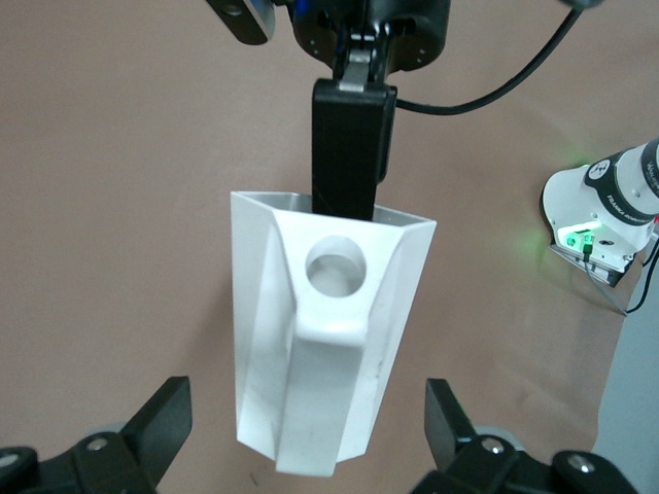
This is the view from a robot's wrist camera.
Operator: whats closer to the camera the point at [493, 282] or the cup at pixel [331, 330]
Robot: The cup at pixel [331, 330]
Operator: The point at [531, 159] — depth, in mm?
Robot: ~754 mm
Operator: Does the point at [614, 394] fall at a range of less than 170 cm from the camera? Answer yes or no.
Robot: Yes
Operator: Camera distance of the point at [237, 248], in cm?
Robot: ~21.4 cm
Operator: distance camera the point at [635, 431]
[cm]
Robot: ~71.4 cm
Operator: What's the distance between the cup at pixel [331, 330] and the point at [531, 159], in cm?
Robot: ~72.7 cm
